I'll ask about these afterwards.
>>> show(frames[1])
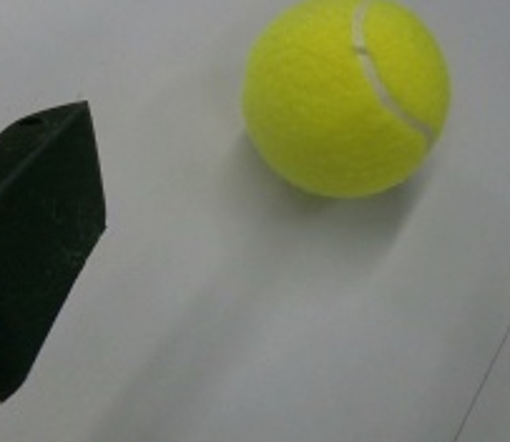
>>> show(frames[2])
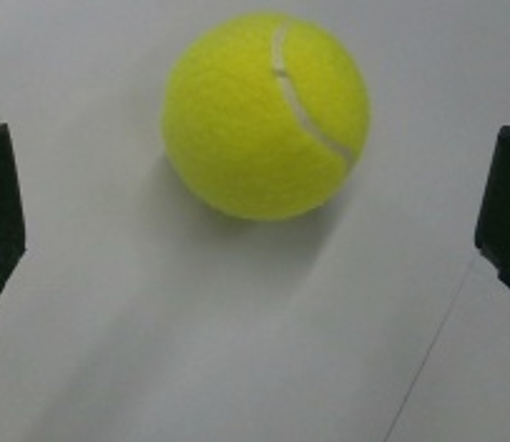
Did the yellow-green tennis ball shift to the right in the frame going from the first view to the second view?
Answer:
No
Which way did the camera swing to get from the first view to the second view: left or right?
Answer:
Right
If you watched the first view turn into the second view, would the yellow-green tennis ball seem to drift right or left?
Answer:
Left
